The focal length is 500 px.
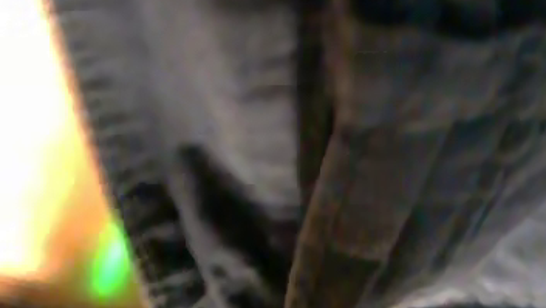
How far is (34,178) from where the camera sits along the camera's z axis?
12.7 centimetres

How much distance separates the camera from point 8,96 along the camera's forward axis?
0.103 meters

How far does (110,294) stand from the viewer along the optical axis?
19.3cm

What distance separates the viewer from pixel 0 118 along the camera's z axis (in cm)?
10.8

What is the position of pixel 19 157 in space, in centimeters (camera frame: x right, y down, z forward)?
(-5.9, 0.1, 12.0)

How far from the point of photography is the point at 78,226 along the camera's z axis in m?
0.147

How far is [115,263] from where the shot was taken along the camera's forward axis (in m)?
0.169

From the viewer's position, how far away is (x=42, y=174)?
12.5cm

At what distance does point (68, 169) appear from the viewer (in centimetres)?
12.3

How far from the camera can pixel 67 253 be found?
0.536 feet
